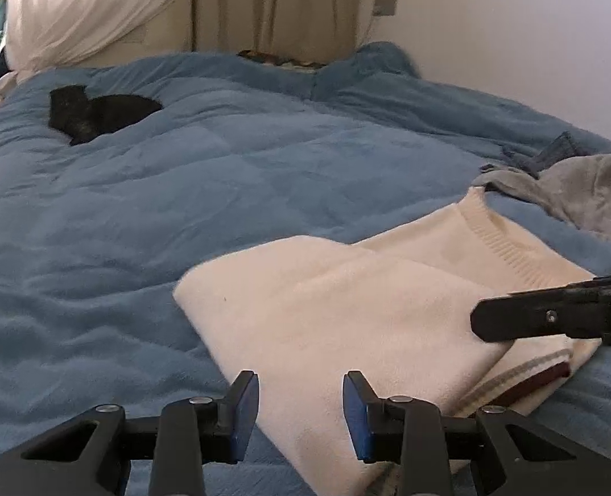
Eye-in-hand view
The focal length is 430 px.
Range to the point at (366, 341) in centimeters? 18.6cm
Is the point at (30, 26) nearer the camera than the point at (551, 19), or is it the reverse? the point at (551, 19)
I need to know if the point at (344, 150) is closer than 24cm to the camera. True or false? false
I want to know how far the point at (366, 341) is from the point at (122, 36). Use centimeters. 184.1cm
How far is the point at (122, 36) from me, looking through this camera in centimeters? 153.2cm
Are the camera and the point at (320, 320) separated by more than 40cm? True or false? false
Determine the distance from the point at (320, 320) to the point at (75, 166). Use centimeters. 67.9cm
